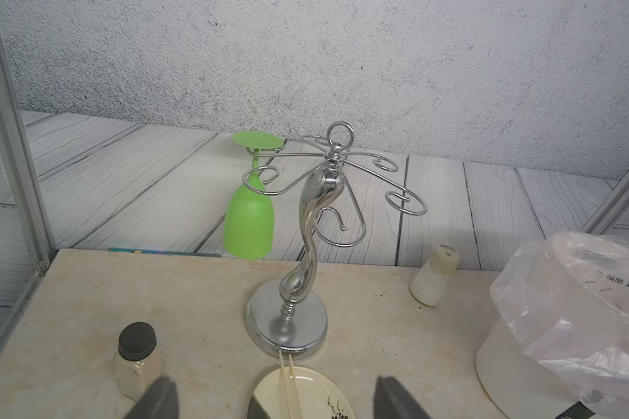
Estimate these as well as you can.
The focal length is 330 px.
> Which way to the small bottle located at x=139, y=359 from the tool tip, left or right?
left
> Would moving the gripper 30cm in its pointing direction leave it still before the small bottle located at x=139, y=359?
nope
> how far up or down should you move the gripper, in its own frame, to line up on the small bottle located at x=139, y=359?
down 24.3cm
